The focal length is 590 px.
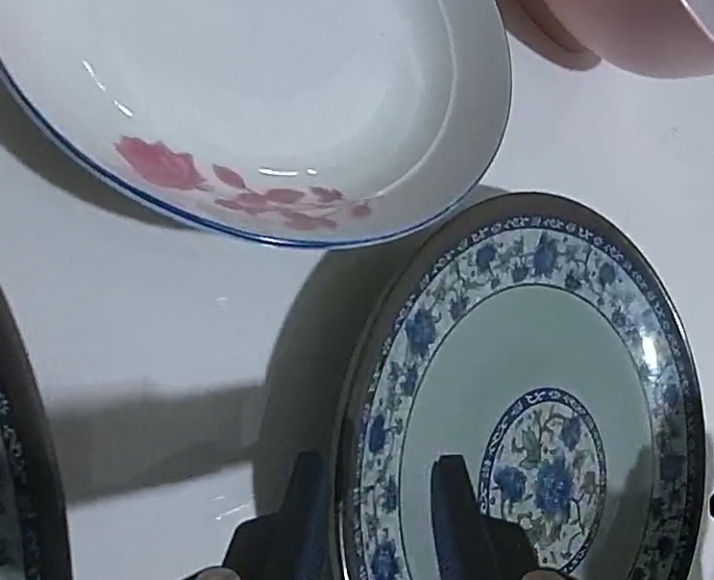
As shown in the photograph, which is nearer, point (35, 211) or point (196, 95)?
point (35, 211)

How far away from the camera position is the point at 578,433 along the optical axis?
20.9cm

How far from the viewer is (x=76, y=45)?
139 mm

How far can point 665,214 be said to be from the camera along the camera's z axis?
0.979 ft

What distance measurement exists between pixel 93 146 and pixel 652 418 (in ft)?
0.780

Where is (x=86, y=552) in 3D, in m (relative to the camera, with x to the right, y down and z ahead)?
(-0.065, 0.061, 0.119)

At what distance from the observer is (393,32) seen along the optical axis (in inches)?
7.73

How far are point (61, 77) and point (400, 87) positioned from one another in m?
0.110

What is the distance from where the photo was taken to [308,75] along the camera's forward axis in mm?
178

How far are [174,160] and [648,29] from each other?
190mm

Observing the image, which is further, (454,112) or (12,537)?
(454,112)

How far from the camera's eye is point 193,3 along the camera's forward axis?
0.534 feet

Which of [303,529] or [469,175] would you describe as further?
[469,175]

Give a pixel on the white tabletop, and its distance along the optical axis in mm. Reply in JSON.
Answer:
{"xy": [197, 322], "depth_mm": 147}

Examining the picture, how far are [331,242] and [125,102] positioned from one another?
0.229ft

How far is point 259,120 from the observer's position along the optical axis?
0.546 ft

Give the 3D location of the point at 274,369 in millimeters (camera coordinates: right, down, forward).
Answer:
(-22, 21, 156)

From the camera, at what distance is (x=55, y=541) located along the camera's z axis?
9.9cm
